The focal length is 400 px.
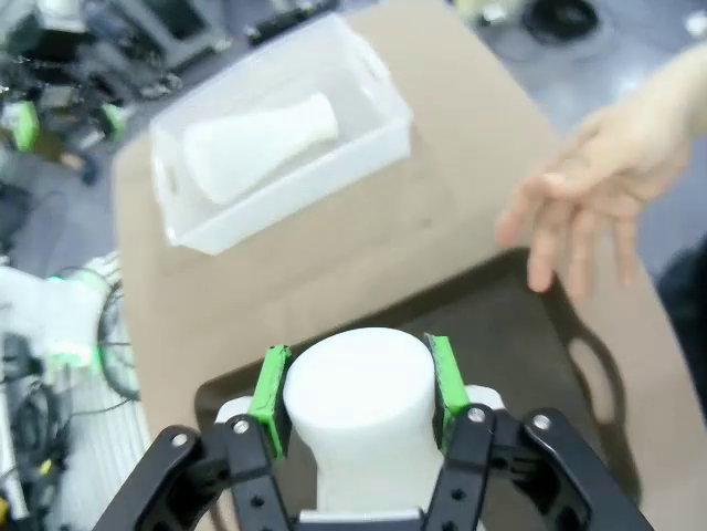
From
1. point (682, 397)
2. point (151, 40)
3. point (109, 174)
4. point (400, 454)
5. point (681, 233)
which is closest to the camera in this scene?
point (400, 454)

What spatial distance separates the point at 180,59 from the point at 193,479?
241.1cm

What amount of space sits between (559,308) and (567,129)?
128.6 centimetres

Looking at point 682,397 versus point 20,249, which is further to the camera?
point 20,249

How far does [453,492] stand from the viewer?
82 millimetres

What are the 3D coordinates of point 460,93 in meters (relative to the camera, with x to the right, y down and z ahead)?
(0.128, -0.220, 0.440)

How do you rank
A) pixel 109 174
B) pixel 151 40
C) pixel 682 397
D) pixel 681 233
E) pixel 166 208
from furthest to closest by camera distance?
pixel 109 174
pixel 151 40
pixel 681 233
pixel 166 208
pixel 682 397

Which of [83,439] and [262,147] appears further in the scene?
[83,439]

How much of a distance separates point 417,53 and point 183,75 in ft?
6.58

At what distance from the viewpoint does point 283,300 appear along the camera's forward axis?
0.43 meters

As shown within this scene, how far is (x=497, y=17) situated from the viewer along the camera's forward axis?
136.5cm

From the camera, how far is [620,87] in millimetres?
1285

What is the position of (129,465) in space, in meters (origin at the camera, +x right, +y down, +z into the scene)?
(-0.403, 0.340, 0.583)

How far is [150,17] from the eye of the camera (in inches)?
59.33

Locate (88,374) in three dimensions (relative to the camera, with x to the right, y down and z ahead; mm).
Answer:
(-514, 192, 641)

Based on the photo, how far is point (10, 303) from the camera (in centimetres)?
47.4

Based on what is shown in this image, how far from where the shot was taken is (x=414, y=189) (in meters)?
0.42

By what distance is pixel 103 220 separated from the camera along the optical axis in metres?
1.83

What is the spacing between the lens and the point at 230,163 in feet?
1.34

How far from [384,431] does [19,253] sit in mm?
2998

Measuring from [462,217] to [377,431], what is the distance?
1.046 feet

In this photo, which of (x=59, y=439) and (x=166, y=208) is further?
(x=59, y=439)

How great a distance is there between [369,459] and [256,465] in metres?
0.05
